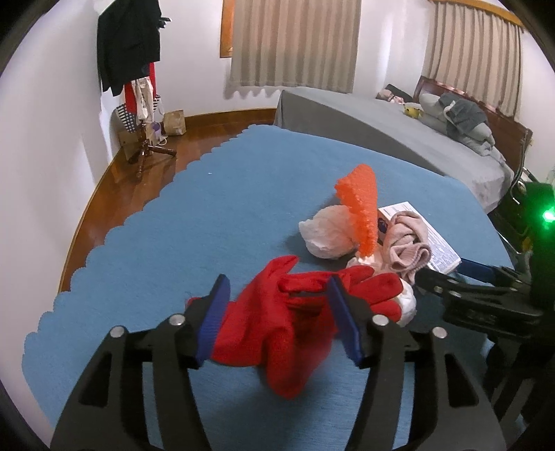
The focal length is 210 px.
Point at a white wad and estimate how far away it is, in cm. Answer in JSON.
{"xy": [326, 232], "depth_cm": 17.7}
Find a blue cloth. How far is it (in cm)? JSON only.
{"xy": [207, 215], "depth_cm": 23.7}
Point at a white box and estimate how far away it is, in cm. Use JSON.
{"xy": [437, 246], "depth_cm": 17.5}
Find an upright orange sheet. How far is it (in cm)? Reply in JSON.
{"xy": [360, 207], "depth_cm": 14.6}
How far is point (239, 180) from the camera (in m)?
0.297
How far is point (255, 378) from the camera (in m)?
0.116
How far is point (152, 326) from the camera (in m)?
0.134
